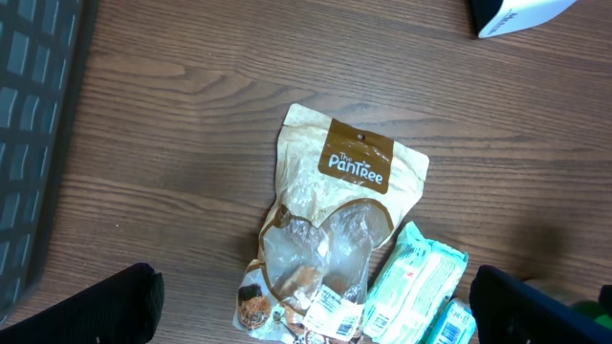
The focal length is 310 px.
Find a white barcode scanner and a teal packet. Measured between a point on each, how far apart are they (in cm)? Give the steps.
White barcode scanner: pixel (502, 15), depth ≈ 28.7 cm
Teal packet: pixel (424, 268), depth ≈ 30.0 cm
Difference in the image plane ≈ 25.0 cm
Depth difference = 30.0 - 28.7 = 1.3 cm
Total distance = √(difference in the image plane² + depth difference²) = √(25.0² + 1.3²) = 25.0 cm
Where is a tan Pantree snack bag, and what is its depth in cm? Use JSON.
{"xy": [351, 175], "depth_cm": 28.5}
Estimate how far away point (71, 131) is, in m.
0.293
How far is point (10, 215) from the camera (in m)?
0.222
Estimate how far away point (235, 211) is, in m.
0.310
